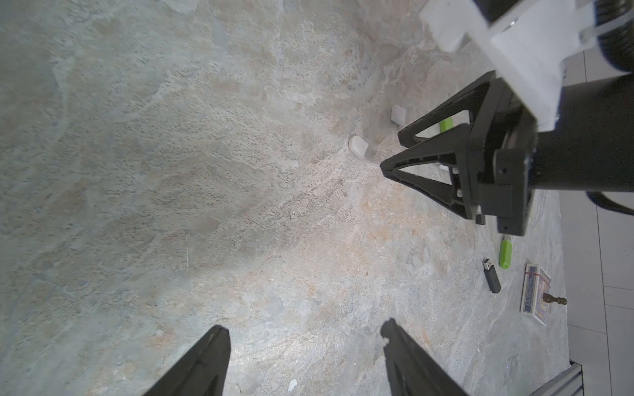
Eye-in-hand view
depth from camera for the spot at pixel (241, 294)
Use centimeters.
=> I'd estimate 16.7 centimeters.
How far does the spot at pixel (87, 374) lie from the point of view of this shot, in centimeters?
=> 12.5 centimeters, roughly.
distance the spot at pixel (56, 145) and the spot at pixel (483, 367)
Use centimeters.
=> Straight line: 51.4 centimeters.
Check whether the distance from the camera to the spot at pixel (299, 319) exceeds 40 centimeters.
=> No.
